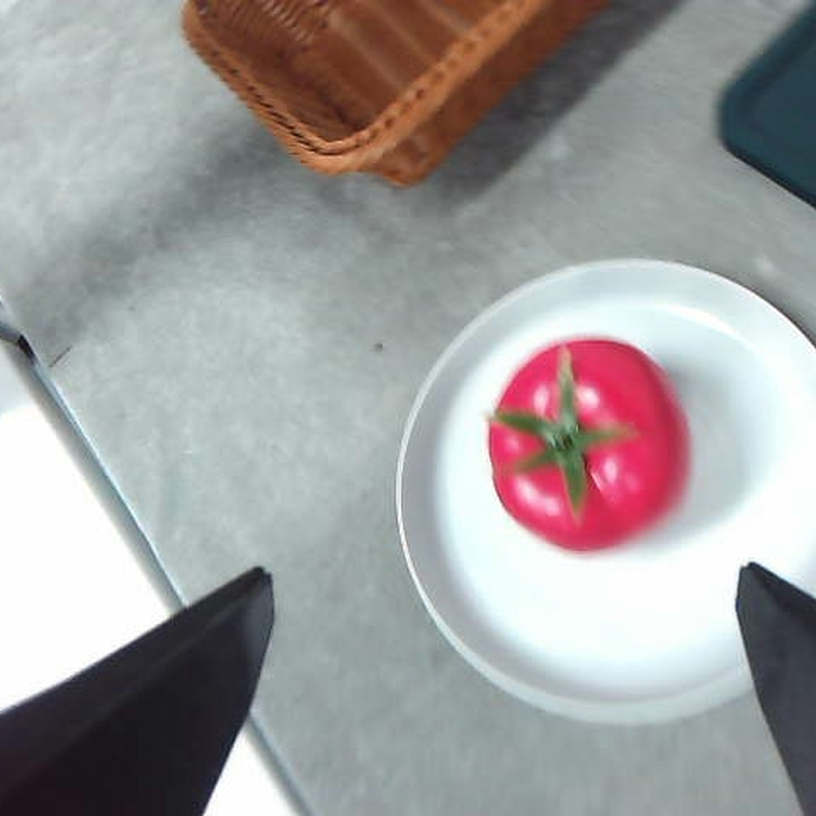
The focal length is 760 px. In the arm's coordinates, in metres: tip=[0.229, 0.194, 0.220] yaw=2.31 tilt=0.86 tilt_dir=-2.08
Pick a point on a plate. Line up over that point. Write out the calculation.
Plate: at (796, 561)
Going straight down, the gripper lands at: (676, 688)
Offset right in the picture: about 0.047 m
Offset up in the picture: about 0.045 m
Picture right, in the arm's axes = (cos(yaw), sin(yaw)) = (cos(2.31), sin(2.31)) = (-0.674, 0.739)
Picture up, in the arm's axes = (-sin(yaw), cos(yaw)) = (-0.739, -0.674)
Move = offset right * picture right + offset up * picture up = 0.047 * (-0.674, 0.739) + 0.045 * (-0.739, -0.674) = (-0.065, 0.004) m
New position = tip + move = (0.229, 0.194) + (-0.065, 0.004) = (0.164, 0.198) m
Distance to move = sqrt((-0.065)^2 + 0.004^2) = 0.065 m
Lined up already (within 0.02 m)? 0.065 >= 0.02, so no
